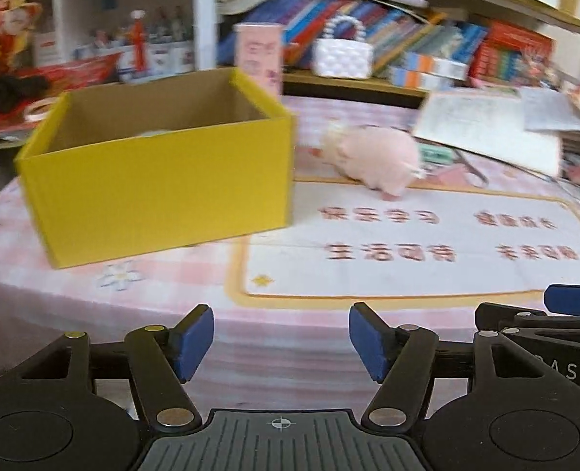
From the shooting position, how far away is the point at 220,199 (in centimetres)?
32.0

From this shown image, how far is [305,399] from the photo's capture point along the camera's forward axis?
32.6cm

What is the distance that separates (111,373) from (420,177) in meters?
0.382

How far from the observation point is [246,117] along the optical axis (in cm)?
43.5

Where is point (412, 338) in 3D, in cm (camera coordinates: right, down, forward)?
(3.5, 2.9, 9.6)

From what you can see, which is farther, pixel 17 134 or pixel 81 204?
pixel 17 134

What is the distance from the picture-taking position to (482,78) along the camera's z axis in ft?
2.587

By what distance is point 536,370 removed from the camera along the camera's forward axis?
7.1cm

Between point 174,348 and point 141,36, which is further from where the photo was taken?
point 141,36

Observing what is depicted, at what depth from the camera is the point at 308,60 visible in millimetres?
767

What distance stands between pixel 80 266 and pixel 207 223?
13.2 cm

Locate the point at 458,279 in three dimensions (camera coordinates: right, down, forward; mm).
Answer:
(165, 44, 327)

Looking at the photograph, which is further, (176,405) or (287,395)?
(287,395)

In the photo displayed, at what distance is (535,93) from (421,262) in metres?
0.589

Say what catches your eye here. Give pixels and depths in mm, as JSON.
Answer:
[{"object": "worktop", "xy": [185, 292], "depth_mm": 295}]

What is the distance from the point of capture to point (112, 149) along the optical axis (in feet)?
0.829

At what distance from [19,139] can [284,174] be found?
1.564 feet

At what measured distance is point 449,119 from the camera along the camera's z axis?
2.016ft
